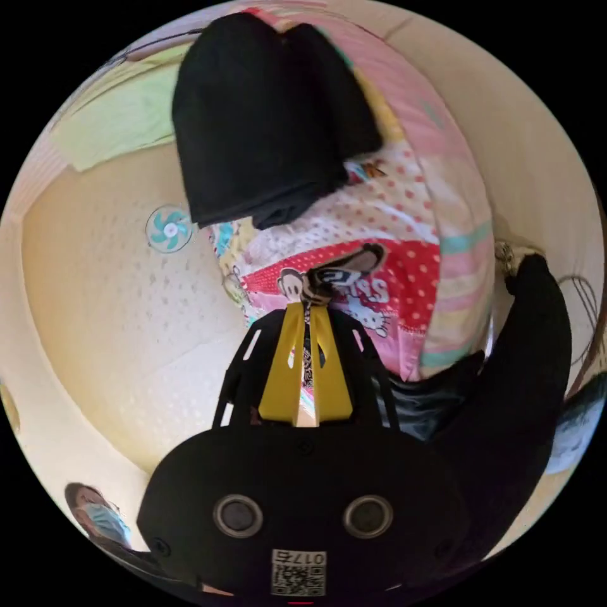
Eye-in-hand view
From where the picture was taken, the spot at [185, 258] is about 4 feet away.
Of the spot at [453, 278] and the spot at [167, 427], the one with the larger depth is the spot at [167, 427].
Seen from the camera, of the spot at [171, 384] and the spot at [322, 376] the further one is the spot at [171, 384].
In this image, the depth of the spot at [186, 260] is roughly 4 feet.
